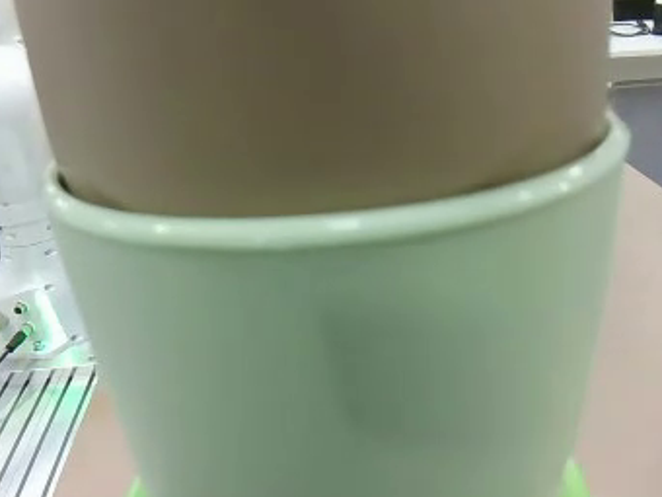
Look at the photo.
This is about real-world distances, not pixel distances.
| point (x=86, y=484) distance from point (x=304, y=252) | 42.2 cm |
| point (x=178, y=156) distance from point (x=244, y=186) | 0.7 cm |
| point (x=115, y=230) distance from point (x=211, y=340) | 1.4 cm |
| camera range to point (x=86, y=484) | 42.4 cm |
| distance camera to point (x=211, y=340) | 6.7 cm |
| camera-to-point (x=178, y=156) distance | 6.5 cm |
